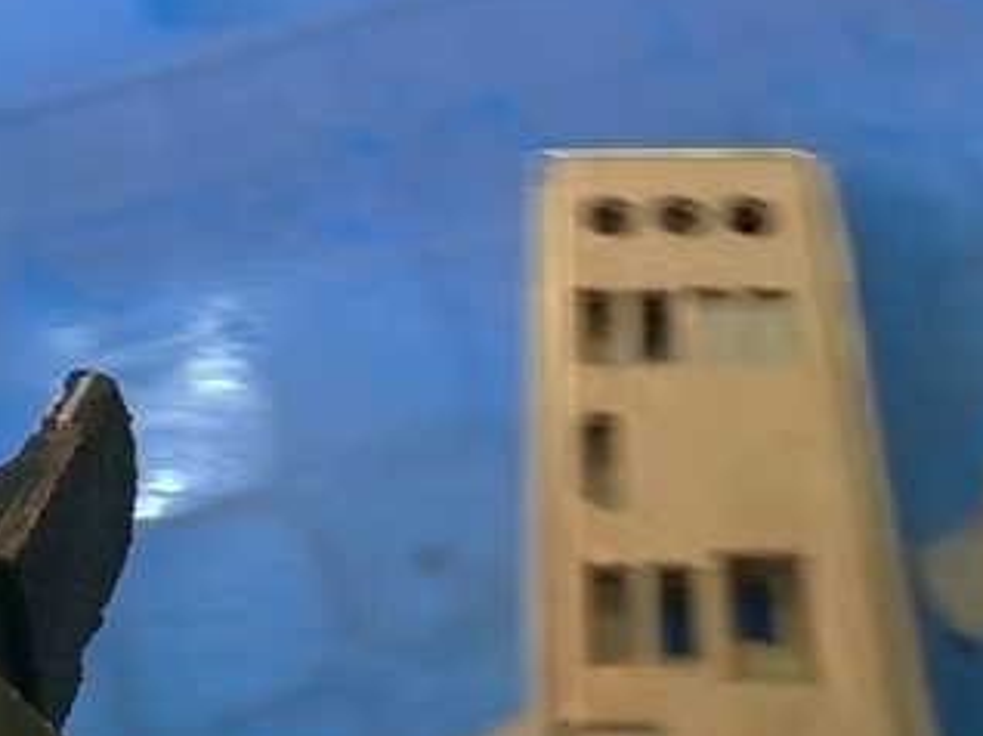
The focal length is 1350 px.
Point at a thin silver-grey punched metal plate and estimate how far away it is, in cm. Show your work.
Location: (715, 548)
Edges: (523, 572), (897, 558)
Apparent size = √((897 - 523)² + (572 - 558)²) = 374 px
Physical size ≈ 4.7 cm
Depth = focal length × physical size / apparent size = 1350 × 4.7 / 374 = 17.0 cm
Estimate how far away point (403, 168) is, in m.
0.232
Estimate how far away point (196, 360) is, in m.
0.210
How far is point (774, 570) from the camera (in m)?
0.167
